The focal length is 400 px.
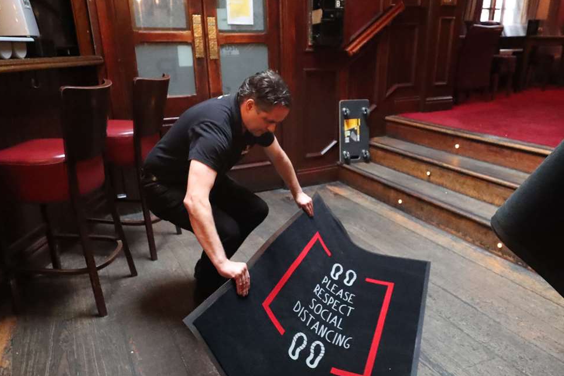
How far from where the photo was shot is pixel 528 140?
296 cm

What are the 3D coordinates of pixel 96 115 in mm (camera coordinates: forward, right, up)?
(1645, -745, 290)

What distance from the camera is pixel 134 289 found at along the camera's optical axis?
6.76ft

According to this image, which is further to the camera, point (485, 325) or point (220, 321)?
point (485, 325)

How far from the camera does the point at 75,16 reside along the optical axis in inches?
104

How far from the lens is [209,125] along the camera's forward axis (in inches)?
60.0

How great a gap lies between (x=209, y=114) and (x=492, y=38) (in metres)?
4.23

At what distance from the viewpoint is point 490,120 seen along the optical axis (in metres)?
3.75

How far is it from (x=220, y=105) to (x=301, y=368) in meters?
1.05

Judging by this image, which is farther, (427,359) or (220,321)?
(427,359)

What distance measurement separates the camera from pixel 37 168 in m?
1.62

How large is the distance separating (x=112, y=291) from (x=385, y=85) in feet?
9.69

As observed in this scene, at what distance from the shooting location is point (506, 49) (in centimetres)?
686

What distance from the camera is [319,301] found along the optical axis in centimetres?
159

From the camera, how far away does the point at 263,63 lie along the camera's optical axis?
3226mm

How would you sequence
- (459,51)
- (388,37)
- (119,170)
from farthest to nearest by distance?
(459,51) → (388,37) → (119,170)

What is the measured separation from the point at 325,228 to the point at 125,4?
209 cm

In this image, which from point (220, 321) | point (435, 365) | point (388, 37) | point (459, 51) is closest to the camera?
point (220, 321)

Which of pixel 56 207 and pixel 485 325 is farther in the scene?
pixel 56 207

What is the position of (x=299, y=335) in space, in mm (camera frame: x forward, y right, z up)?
(1419, 66, -539)

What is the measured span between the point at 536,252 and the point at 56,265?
2154mm

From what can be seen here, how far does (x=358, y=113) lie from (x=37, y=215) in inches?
104

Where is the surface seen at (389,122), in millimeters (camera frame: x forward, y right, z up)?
(3854, 1055, 640)
